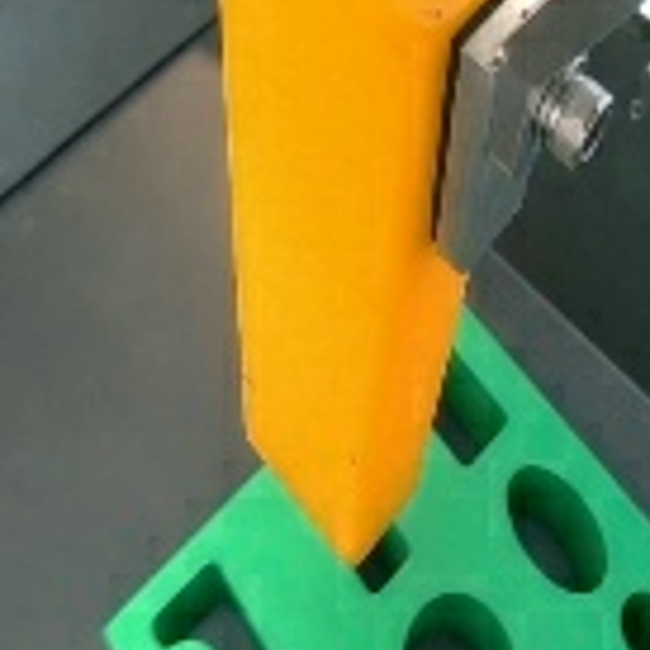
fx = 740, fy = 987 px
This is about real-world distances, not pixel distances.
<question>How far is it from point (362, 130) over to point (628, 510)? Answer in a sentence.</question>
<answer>The distance is about 12.0 inches.</answer>
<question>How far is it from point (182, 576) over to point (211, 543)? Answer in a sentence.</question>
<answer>The distance is about 0.7 inches.</answer>
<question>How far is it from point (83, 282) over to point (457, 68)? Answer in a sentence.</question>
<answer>The distance is about 16.8 inches.</answer>
